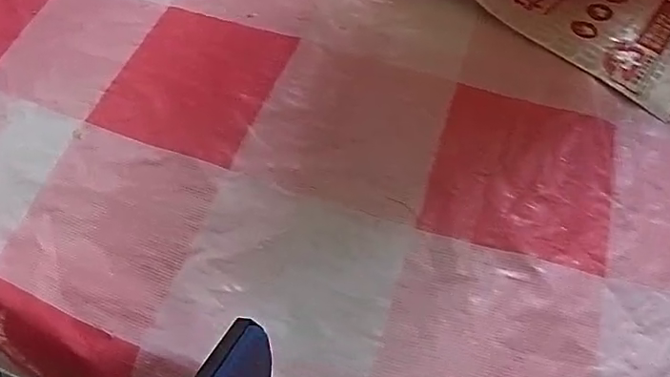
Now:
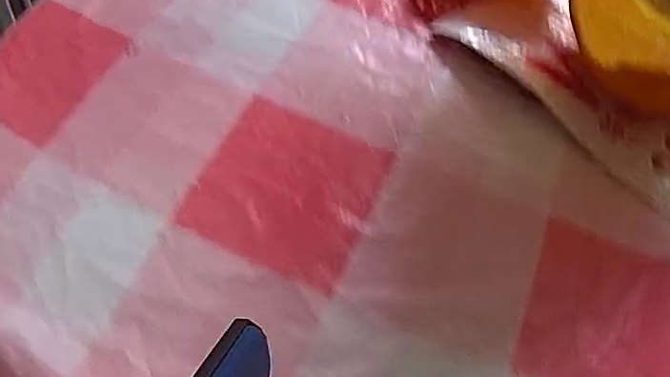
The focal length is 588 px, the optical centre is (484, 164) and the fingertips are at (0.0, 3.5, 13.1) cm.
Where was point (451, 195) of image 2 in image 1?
[354, 70]
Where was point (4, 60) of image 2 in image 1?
out of view
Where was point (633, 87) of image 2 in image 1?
out of view
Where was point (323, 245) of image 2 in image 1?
[224, 124]
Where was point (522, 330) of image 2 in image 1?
[429, 189]
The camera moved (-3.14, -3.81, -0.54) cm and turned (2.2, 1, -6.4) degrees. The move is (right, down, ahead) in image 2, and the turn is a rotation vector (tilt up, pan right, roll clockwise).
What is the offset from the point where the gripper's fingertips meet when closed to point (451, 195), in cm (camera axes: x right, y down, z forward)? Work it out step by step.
In image 1: (354, 70)
Lens distortion: small
With the camera's turn undone = (354, 70) rotated by (-2.2, -1, 6.4) degrees = (354, 78)
Disparity in y = 78 - 195 = -117 px
Pixels from centre = 78 - 164 = -86 px
Depth = (focal length * move down - pixels from centre * move ahead) / disparity = (588 * (-3.81) - (-86) * (-0.54)) / (-117) = (-2240.28 - 46.44) / (-117) = -2286.72 / (-117) = 19.5 cm
Right of the camera = (x - centre x) * depth / focal length = (451 - 484) * 19.5 / 588 = -1.1 cm
Down from the camera = (y - centre y) * depth / focal length = (195 - 164) * 19.5 / 588 = 1.0 cm
Offset = (right, down, depth) - fingertips = (-1.1, 1.0, 19.5) - (0.0, 3.5, 13.1) = (-1.1, -2.5, 6.4) cm
Would closing now pinch that exact spot? no
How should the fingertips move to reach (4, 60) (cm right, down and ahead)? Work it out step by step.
In image 1: out of view, so can't triangulate
Depth: about 16.3 cm
Right of the camera: about -18.0 cm
Down from the camera: about -3.9 cm
Offset = (right, down, depth) - fingertips = (-18.0, -3.9, 16.3) - (0.0, 3.5, 13.1) = (-18.0, -7.4, 3.2) cm
Would closing now pinch that exact spot? no
